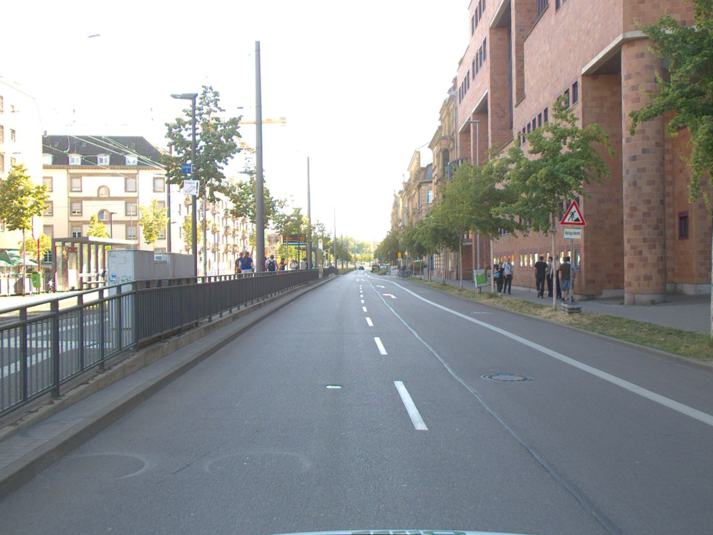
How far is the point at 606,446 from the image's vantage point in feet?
20.8

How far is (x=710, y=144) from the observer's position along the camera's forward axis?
11813mm

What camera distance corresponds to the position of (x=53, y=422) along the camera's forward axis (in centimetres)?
670

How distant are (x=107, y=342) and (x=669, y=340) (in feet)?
36.5

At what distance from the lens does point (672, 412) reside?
7852 millimetres

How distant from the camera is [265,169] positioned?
31443mm

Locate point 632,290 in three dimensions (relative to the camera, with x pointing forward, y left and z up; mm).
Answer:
(27455, -10586, -830)

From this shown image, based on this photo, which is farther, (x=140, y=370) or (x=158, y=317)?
(x=158, y=317)

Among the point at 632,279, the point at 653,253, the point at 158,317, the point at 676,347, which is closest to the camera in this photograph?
the point at 158,317

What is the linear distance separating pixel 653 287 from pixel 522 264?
53.9 feet

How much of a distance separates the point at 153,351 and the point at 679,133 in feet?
31.3

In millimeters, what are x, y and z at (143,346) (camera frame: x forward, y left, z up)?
(10619, 3125, -1098)

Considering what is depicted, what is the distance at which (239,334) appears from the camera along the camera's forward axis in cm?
1558

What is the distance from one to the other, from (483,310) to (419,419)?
18502 mm

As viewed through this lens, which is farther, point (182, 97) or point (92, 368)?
point (182, 97)

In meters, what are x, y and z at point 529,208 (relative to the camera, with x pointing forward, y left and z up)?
(23.22, -5.61, 1.82)

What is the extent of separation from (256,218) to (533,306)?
12.2 meters

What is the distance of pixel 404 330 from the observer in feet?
57.8

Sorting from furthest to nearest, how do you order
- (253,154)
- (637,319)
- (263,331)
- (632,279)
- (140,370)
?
(253,154)
(632,279)
(637,319)
(263,331)
(140,370)

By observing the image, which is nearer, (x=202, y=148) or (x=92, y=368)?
(x=92, y=368)

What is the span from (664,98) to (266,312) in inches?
514

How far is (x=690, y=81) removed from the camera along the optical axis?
12466mm

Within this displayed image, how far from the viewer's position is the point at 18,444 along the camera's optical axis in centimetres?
587
